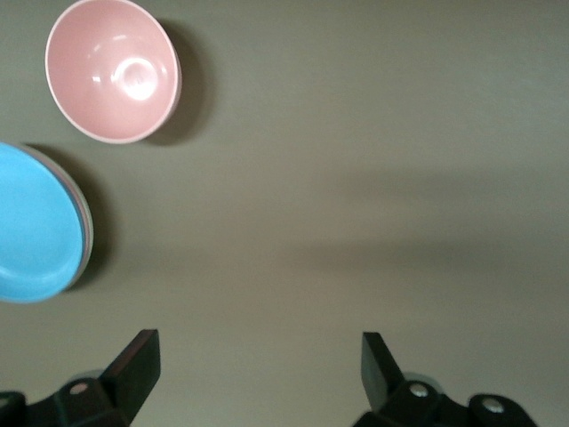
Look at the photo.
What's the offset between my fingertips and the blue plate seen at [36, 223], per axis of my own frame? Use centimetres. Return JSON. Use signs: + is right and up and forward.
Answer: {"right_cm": -29.8, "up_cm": 1.8, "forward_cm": 26.6}
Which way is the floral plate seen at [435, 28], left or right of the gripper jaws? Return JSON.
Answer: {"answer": null}
